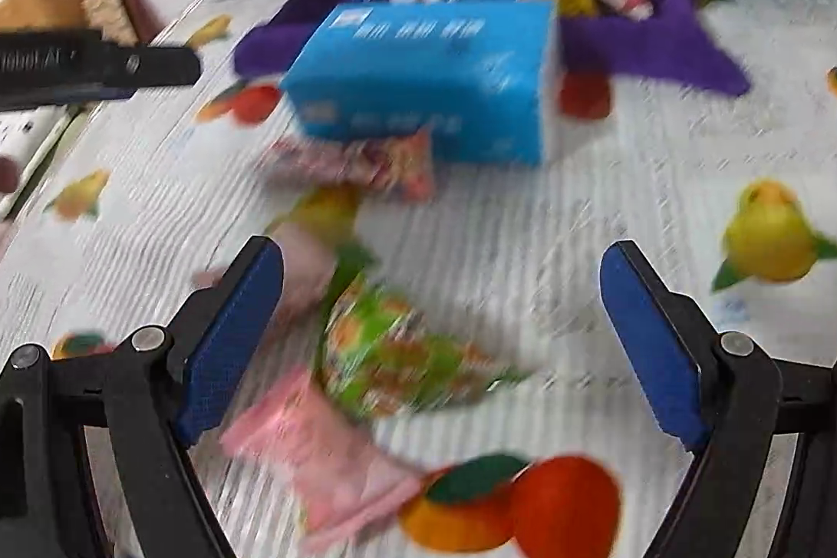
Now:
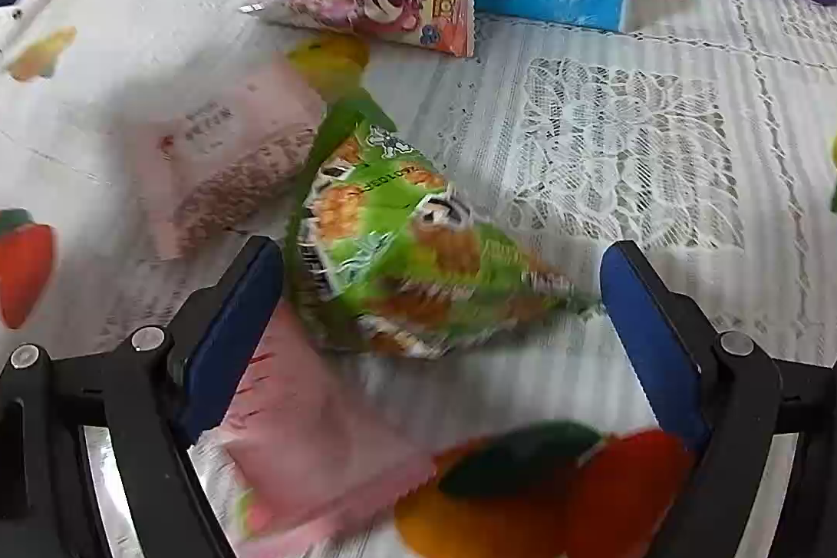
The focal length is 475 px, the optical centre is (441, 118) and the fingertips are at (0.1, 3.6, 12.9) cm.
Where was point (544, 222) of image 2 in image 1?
[483, 325]
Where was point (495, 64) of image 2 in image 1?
[450, 206]
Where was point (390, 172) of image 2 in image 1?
[379, 303]
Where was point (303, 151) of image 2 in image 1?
[318, 291]
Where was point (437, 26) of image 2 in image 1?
[406, 179]
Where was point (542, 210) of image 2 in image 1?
[482, 317]
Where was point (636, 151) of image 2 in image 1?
[552, 264]
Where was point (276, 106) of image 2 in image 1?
[292, 254]
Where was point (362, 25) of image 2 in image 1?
[350, 181]
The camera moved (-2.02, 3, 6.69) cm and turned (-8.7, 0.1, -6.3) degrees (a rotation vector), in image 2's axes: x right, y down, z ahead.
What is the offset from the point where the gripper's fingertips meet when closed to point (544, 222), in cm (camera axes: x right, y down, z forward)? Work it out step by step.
In image 1: (483, 325)
Lens distortion: small
Corrected for the turn = (483, 325) rotated by (8.7, -0.1, 6.3) degrees = (462, 247)
Disparity in x = 462 - 544 = -82 px
Pixels from centre = 462 - 441 = 21 px
Depth = (focal length * move right - pixels from centre * move ahead) / disparity = (475 * (-2.02) - 21 * 6.69) / (-82) = (-959.5 - 140.49) / (-82) = -1099.99 / (-82) = 13.4 cm
Right of the camera = (x - centre x) * depth / focal length = (544 - 441) * 13.4 / 475 = 2.9 cm
Down from the camera = (y - centre y) * depth / focal length = (222 - 118) * 13.4 / 475 = 2.9 cm
Offset = (right, down, depth) - fingertips = (2.9, 2.9, 13.4) - (0.1, 3.6, 12.9) = (2.8, -0.7, 0.5) cm
Would the fingertips close on that exact spot? maybe
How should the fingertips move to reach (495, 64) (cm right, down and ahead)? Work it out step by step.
In image 1: (450, 206)
Lens distortion: small
Corrected for the turn = (450, 206) rotated by (8.7, -0.1, 6.3) degrees = (443, 133)
Disparity in y = 133 - 64 = 69 px
Pixels from centre = 133 - 118 = 15 px
Depth = (focal length * move down - pixels from centre * move ahead) / disparity = (475 * 3 - 15 * 6.69) / 69 = (1425 - 100.35) / 69 = 1324.65 / 69 = 19.2 cm
Right of the camera = (x - centre x) * depth / focal length = (495 - 441) * 19.2 / 475 = 2.2 cm
Down from the camera = (y - centre y) * depth / focal length = (64 - 118) * 19.2 / 475 = -2.2 cm
Offset = (right, down, depth) - fingertips = (2.2, -2.2, 19.2) - (0.1, 3.6, 12.9) = (2.1, -5.8, 6.3) cm
Would the fingertips close on that exact spot? no
